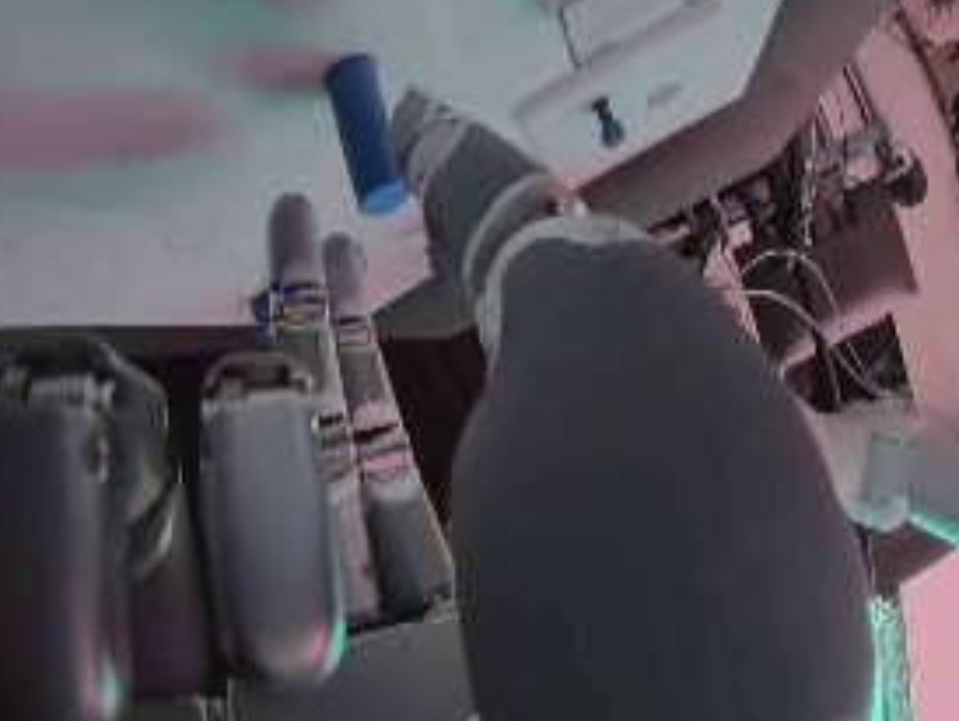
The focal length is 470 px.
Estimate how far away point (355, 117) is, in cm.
12.6
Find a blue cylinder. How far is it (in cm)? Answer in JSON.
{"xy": [355, 82], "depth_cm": 12.8}
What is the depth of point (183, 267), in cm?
21.3
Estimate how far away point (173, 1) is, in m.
0.09
